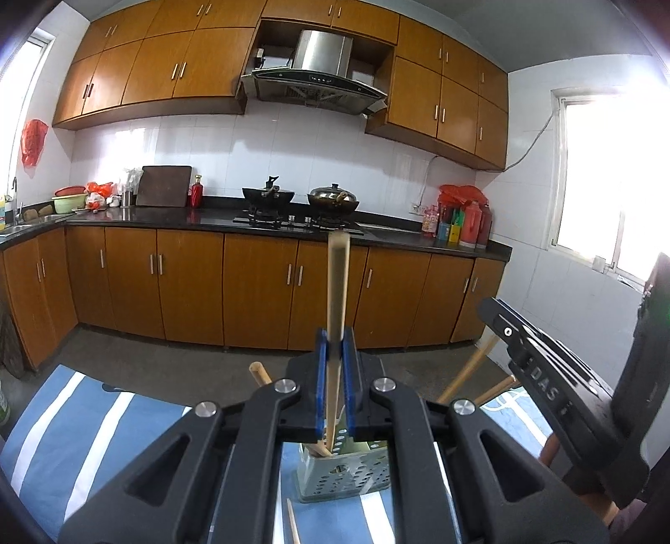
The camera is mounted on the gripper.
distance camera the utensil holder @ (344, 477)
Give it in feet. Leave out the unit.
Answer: 0.7
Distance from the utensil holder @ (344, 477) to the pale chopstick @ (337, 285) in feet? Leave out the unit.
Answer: 0.8
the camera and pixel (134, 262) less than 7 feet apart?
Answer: Yep
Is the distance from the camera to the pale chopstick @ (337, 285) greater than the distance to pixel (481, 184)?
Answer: Nope
